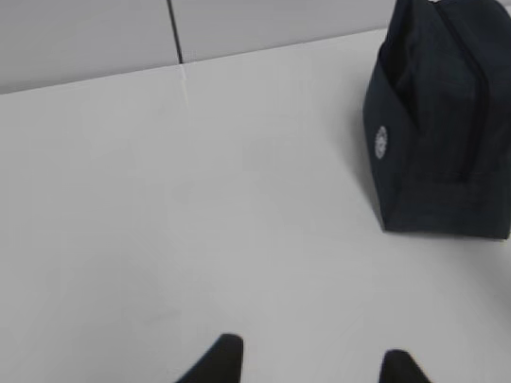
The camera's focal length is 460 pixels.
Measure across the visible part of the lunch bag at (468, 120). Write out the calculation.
Physical span ≈ 19.7 cm
Edges: (430, 234), (506, 11)
Span in the image = √((506 − 430)² + (234 − 11)²) = 236 px
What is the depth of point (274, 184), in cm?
45.2
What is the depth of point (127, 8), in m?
0.57
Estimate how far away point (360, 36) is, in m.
0.66
